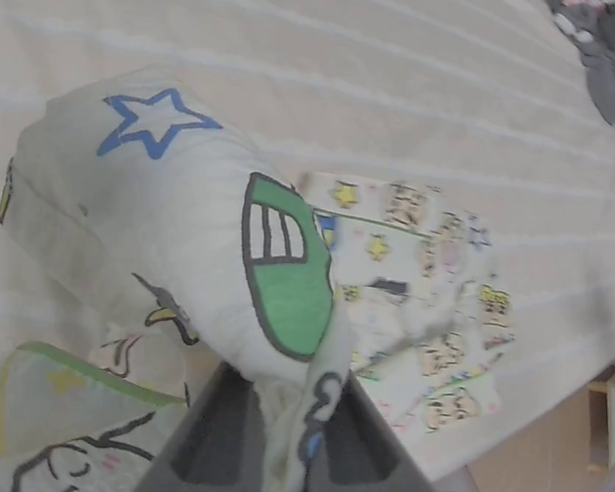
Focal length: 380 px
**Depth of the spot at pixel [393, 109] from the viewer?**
From the lens, the spot at pixel [393, 109] is about 40.4 cm away.

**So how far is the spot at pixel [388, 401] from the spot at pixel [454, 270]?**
Going straight from the spot at pixel [388, 401] to the spot at pixel [454, 270] covers 13.8 cm.

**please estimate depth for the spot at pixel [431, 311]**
The depth at the spot at pixel [431, 311] is 36.1 cm.

